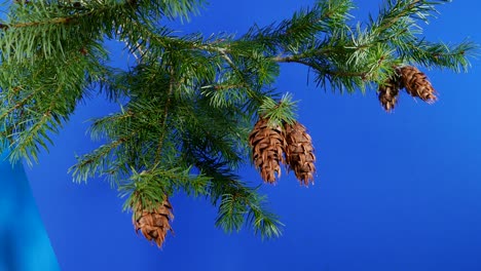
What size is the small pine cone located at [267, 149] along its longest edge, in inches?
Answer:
2.6
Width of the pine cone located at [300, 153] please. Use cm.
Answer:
2.8
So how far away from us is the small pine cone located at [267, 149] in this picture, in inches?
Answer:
35.8
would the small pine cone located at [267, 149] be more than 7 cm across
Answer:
No
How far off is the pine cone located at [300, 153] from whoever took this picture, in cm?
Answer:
92.8
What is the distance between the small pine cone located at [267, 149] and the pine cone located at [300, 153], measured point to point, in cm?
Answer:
3.9
